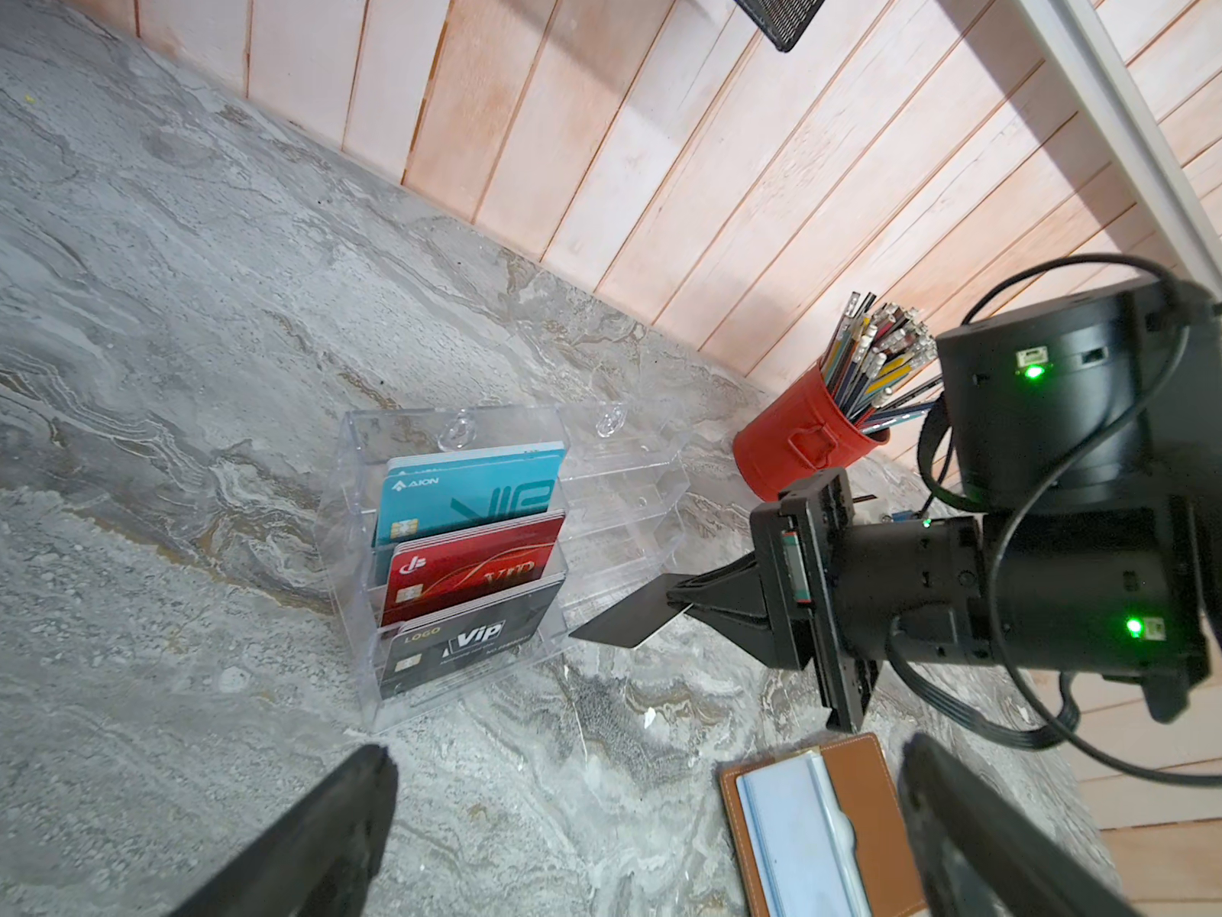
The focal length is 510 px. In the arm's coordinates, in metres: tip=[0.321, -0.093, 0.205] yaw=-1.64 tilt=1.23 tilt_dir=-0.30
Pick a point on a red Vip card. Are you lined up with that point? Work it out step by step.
Red Vip card: pixel (452, 568)
Where the gripper would land if lowered straight down: (389, 867)
Offset right in the picture ≈ -0.016 m, ignoring height (the point only appears right of the landing spot because of the viewpoint)
Offset up in the picture ≈ 0.100 m
Picture right, in the arm's axes = (cos(yaw), sin(yaw)) = (cos(-1.64), sin(-1.64)) = (-0.069, -0.998)
Picture up, in the arm's axes = (-sin(yaw), cos(yaw)) = (0.998, -0.069)
Move = offset right × picture right + offset up × picture up = -0.016 × (-0.069, -0.998) + 0.100 × (0.998, -0.069) = (0.101, 0.009) m
Goal = tip + move = (0.321, -0.093) + (0.101, 0.009) = (0.422, -0.084) m
Distance to move = √(0.101² + 0.009²) = 0.101 m
Lined up (within 0.02 m)? 0.101 ≥ 0.02, so no
